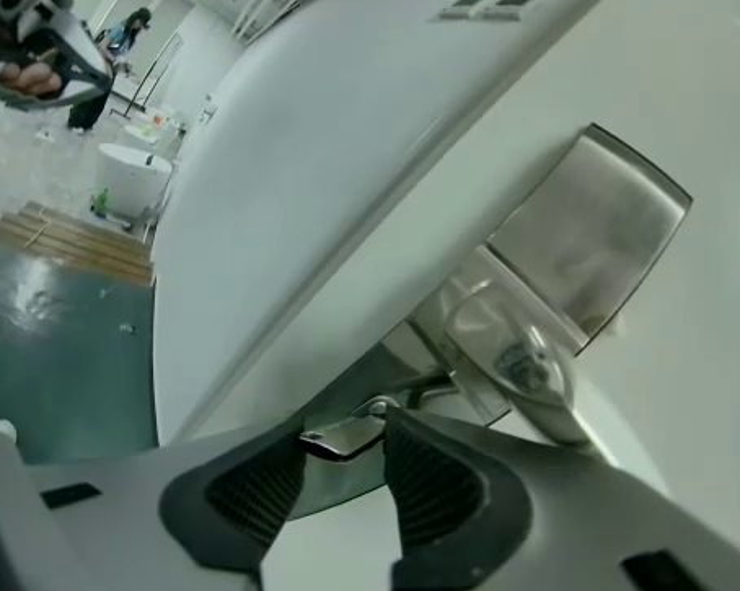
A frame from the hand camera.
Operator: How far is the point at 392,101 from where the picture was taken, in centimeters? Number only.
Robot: 42.0
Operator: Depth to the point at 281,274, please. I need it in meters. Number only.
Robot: 0.467
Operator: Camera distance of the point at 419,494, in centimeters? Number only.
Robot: 7.8
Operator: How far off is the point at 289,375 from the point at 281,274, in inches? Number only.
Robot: 12.1
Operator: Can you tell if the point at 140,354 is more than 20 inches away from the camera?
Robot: yes
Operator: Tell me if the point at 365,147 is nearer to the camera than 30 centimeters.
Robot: no
